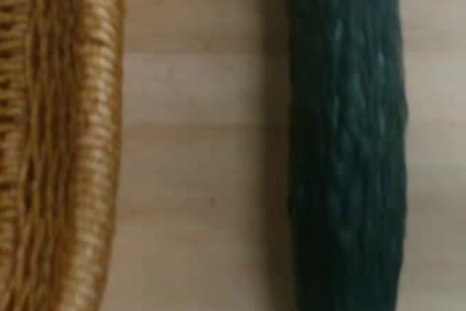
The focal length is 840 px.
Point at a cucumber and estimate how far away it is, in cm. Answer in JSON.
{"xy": [346, 70], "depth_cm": 24.2}
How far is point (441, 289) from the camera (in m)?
0.266
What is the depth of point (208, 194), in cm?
27.2
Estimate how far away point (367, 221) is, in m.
0.240
